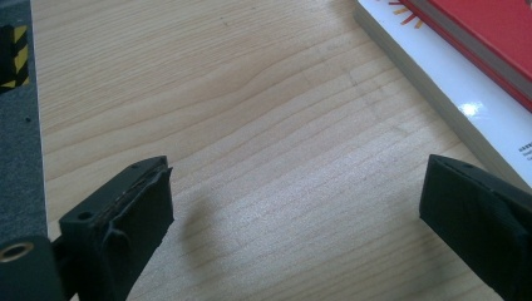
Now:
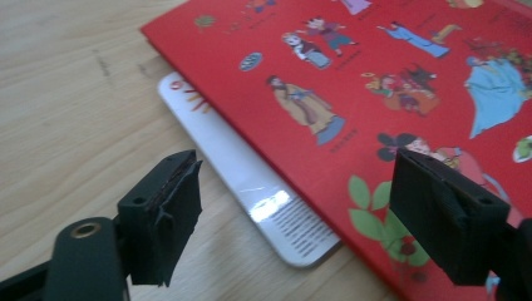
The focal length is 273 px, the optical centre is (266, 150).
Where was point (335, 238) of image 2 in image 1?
out of view
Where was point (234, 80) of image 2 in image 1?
out of view
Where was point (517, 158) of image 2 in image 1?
out of view
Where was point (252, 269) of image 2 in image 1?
hidden
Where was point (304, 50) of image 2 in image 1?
out of view
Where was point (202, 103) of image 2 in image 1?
[412, 17]
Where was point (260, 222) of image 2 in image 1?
[502, 152]
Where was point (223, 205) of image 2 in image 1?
[434, 131]
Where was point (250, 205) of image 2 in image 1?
[486, 132]
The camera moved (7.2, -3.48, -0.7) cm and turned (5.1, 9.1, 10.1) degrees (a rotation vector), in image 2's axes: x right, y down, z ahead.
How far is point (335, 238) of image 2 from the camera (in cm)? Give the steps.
Same point in image 1: out of view, so can't triangulate
Depth by eye ≈ 11.5 cm
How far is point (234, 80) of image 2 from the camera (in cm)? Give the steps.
Same point in image 1: out of view, so can't triangulate
Depth by eye ≈ 14.2 cm
